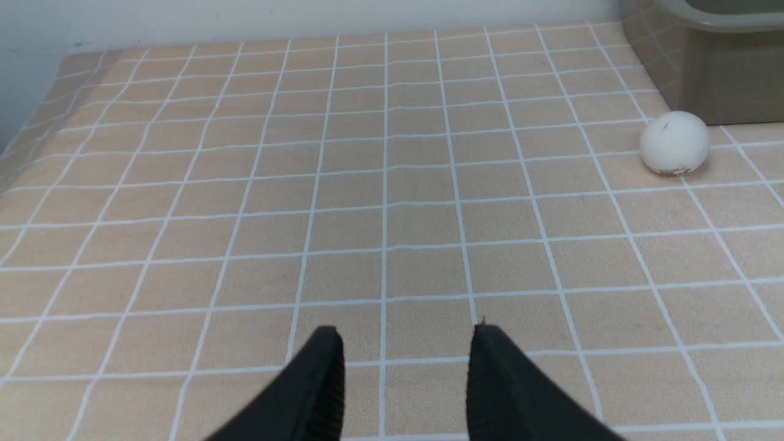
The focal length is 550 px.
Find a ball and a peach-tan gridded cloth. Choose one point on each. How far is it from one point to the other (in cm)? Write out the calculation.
Ball: at (676, 136), depth ≈ 34.0 cm
Peach-tan gridded cloth: at (388, 185), depth ≈ 37.0 cm
Offset across the image ≈ 17.9 cm
Depth offset = 37.0 − 34.0 = 3.0 cm
Distance = √(offset across the image² + depth offset²) = √(17.9² + 3.0²) = 18.1 cm
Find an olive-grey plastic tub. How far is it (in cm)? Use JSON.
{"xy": [706, 41], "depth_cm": 33.5}
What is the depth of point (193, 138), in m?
0.43
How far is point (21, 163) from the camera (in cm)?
41.7
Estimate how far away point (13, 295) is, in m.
0.32
